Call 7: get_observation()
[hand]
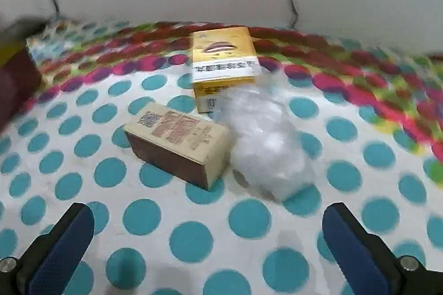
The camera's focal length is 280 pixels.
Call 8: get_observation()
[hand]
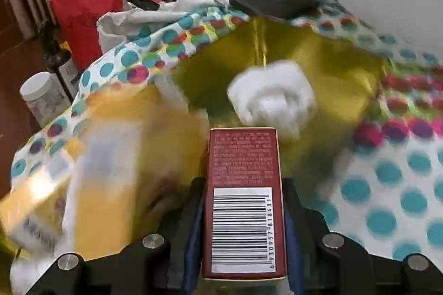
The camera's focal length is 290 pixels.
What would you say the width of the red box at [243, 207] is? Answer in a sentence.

The width across the red box at [243, 207] works out to 2.8 centimetres.

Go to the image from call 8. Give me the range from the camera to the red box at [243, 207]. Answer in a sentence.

Seen from the camera, the red box at [243, 207] lies at a depth of 9.5 centimetres.

